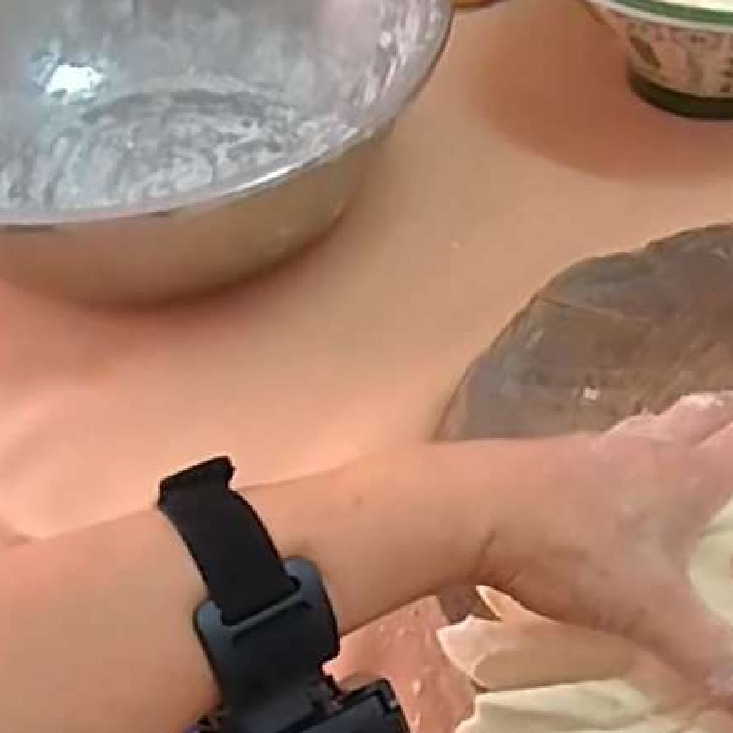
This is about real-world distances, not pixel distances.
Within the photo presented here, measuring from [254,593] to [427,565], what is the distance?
51mm

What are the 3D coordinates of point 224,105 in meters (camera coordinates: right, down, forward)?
(-0.096, -0.172, 0.682)

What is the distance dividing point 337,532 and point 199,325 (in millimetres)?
288

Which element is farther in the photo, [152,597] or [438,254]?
[438,254]

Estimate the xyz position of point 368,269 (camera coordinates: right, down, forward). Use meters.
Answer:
(0.001, -0.052, 0.551)

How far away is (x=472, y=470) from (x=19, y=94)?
51.0 centimetres

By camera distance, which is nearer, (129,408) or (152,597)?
(152,597)

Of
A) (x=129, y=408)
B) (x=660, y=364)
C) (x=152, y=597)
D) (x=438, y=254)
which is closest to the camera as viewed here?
(x=152, y=597)

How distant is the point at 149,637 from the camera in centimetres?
23.5

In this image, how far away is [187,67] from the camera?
0.710m

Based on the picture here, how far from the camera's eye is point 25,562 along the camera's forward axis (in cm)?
24.3

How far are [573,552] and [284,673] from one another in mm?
90

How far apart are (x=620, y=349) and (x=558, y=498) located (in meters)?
0.181

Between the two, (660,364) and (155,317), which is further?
(155,317)

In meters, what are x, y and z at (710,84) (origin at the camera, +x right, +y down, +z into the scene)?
(0.198, -0.160, 0.597)

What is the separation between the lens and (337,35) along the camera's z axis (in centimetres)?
65.8

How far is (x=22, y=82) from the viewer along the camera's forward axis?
0.675 meters

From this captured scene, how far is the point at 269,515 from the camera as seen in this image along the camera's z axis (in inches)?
10.47

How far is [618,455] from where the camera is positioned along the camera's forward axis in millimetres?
304

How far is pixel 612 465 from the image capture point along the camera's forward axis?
0.300 m

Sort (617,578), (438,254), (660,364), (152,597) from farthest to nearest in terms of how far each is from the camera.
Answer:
(438,254) > (660,364) > (617,578) > (152,597)

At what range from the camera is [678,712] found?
298mm

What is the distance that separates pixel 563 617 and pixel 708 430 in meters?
0.093
